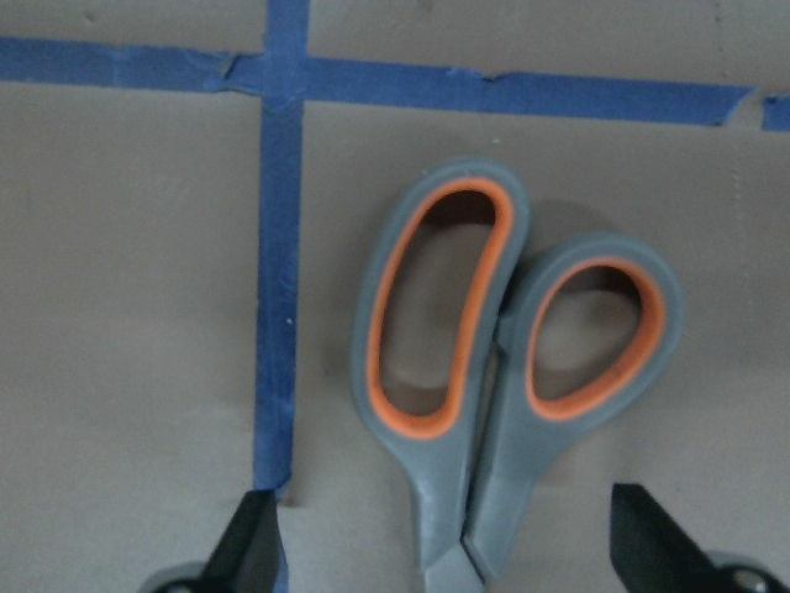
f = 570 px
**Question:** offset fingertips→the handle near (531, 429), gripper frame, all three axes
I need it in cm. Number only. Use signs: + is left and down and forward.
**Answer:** [-2.2, -2.6, -1.4]

